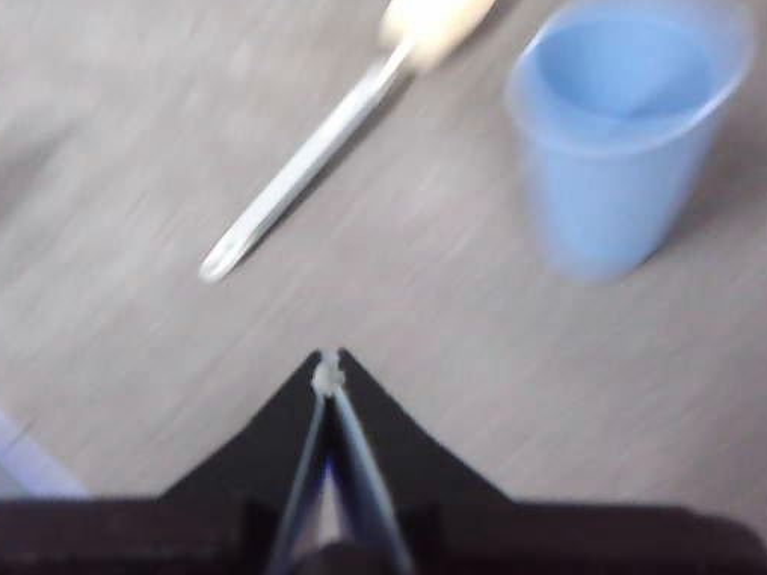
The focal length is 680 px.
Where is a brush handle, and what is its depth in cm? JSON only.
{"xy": [384, 76], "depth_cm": 44.6}
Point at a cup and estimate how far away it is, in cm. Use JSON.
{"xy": [622, 86], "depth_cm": 32.1}
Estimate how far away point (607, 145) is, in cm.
25.7
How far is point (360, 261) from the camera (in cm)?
38.9
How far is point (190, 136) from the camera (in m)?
0.492
